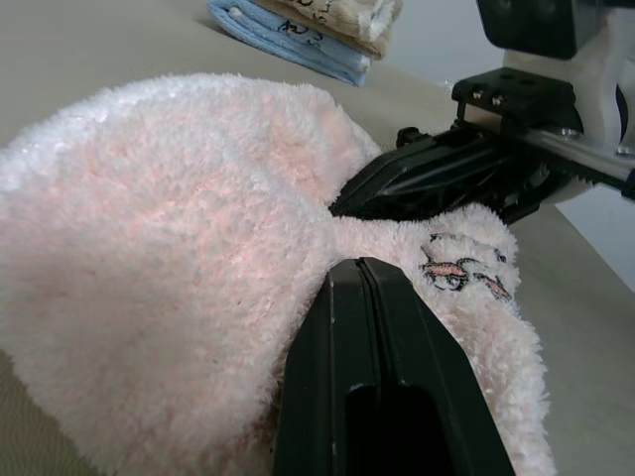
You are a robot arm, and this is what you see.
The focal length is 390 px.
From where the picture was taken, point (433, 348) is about 6 cm away.
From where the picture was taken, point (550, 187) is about 16 cm away.
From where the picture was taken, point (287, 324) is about 7 cm away.
